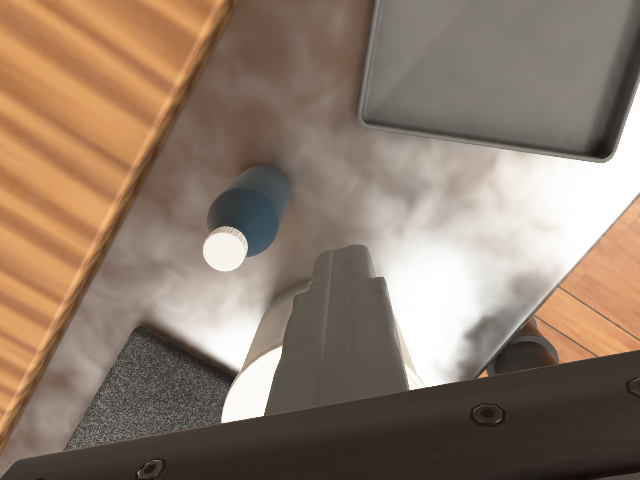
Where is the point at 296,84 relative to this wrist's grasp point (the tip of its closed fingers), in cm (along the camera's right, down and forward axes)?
(-3.8, -19.5, 35.2)

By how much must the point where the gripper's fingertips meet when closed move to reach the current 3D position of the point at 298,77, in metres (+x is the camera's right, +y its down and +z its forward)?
(-0.036, -0.202, 0.349)

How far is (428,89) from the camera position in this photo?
0.529 meters

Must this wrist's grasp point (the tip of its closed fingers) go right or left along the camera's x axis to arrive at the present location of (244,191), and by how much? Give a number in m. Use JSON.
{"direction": "left", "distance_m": 0.082}

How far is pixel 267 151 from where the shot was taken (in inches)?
22.11

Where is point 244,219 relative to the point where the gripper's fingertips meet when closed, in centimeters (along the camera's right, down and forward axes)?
(-7.7, -3.2, 21.9)

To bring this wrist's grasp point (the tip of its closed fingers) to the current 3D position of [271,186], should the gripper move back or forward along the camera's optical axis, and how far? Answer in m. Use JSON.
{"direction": "forward", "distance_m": 0.302}

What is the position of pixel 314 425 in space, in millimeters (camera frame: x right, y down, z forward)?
(-1, 28, 70)

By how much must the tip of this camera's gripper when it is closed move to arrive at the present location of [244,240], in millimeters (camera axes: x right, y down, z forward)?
(-73, -14, 192)

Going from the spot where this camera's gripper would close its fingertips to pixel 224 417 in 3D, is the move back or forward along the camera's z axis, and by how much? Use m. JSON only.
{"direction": "forward", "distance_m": 0.294}

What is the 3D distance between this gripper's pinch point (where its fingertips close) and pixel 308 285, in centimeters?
41.6

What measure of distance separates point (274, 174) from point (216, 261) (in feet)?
0.642

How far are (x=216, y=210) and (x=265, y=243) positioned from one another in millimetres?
55

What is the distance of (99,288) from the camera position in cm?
62.4

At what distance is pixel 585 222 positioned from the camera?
0.580 meters

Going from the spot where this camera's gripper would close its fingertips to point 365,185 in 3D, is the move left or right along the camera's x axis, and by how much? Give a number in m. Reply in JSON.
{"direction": "right", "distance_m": 0.045}

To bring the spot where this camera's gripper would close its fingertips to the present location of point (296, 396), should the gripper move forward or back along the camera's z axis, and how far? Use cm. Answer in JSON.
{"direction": "back", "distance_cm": 8.9}

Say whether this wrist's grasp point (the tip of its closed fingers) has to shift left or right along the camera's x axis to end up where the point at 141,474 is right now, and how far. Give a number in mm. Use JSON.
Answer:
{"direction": "left", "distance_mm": 38}

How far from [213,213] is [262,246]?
5.4 cm

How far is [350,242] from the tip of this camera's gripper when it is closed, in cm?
41.1
